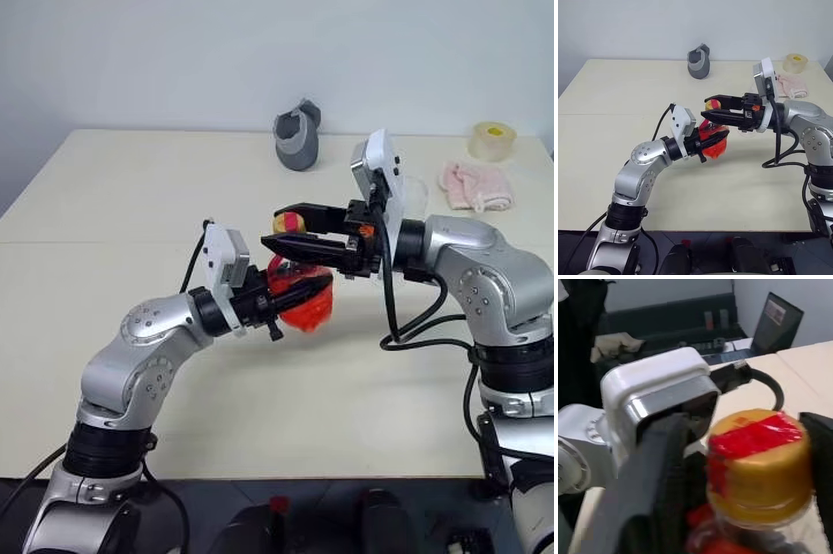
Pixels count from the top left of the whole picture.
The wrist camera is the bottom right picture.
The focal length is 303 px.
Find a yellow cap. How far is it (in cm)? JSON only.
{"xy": [759, 466], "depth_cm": 8.3}
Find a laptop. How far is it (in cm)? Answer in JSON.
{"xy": [778, 321], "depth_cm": 92.5}
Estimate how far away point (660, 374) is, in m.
0.132
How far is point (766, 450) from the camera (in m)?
0.087
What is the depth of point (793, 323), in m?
0.848
